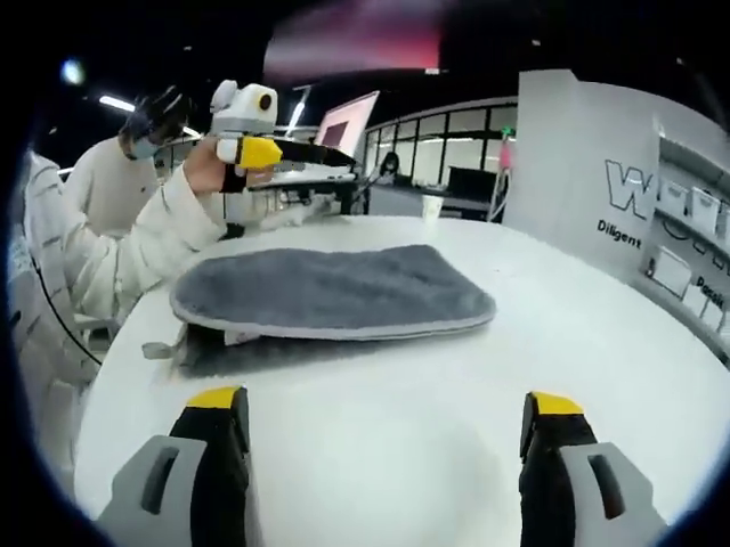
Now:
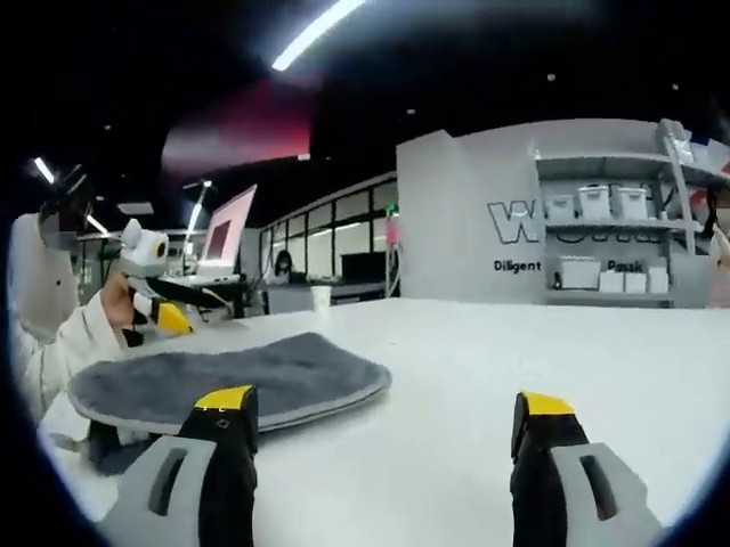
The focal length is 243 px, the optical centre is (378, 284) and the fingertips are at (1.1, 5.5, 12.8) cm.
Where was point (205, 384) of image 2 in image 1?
[323, 285]
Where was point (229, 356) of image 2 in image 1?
[344, 257]
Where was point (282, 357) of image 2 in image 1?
[399, 265]
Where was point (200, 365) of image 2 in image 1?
[313, 264]
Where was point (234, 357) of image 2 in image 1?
[349, 258]
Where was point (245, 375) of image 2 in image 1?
[363, 279]
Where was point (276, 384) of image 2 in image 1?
[395, 293]
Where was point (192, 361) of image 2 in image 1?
[305, 259]
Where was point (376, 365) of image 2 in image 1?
[486, 294]
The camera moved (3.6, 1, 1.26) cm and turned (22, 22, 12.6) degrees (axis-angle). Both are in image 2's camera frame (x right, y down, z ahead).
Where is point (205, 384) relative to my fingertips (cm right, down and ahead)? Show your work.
Same point in image 1: (323, 285)
Lens distortion: too large to triangulate
Estimated depth: about 17.3 cm
Right of the camera: about -16.5 cm
Down from the camera: about 9.6 cm
From the fingertips = (right, down, depth) - fingertips = (-16.5, 9.6, 17.3) - (1.1, 5.5, 12.8) = (-17.6, 4.1, 4.5) cm
Between the fingers? no
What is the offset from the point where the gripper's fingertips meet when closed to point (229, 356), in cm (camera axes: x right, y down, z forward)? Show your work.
Same point in image 1: (344, 257)
Lens distortion: too large to triangulate
Estimated depth: about 26.0 cm
Right of the camera: about -19.2 cm
Down from the camera: about 9.2 cm
From the fingertips = (right, down, depth) - fingertips = (-19.2, 9.2, 26.0) - (1.1, 5.5, 12.8) = (-20.3, 3.7, 13.2) cm
Between the fingers? no
